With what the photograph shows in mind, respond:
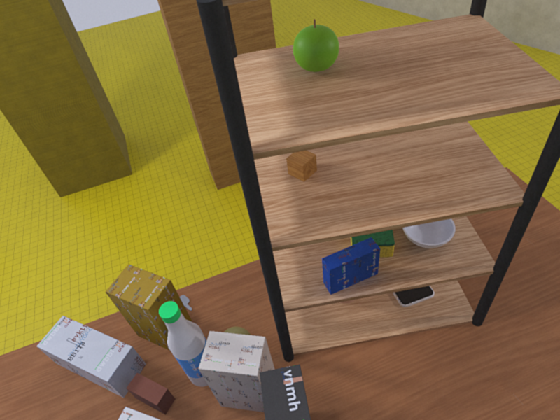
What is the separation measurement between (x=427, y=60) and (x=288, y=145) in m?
0.241

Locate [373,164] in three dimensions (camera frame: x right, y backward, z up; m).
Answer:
(0.149, -0.679, 0.073)

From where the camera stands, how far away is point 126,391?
0.810 meters

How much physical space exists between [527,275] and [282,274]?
533 millimetres

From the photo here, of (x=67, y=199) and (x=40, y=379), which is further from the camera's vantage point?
(x=67, y=199)

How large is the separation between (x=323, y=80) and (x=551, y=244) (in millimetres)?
707

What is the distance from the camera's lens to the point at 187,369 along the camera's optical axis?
0.752 meters

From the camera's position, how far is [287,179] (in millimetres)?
677

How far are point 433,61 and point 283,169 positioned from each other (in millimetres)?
271

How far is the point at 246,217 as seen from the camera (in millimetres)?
2300

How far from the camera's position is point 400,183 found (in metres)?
0.642

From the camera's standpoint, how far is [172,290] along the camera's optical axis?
789 millimetres

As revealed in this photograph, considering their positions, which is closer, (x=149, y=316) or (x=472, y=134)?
(x=472, y=134)

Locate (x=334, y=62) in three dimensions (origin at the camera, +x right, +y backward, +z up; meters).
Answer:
(0.075, -0.584, 0.202)

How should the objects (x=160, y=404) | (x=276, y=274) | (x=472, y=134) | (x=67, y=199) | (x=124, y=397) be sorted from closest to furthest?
(x=276, y=274) → (x=472, y=134) → (x=160, y=404) → (x=124, y=397) → (x=67, y=199)

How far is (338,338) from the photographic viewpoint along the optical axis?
0.833 metres

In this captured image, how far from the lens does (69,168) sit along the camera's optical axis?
248.3cm
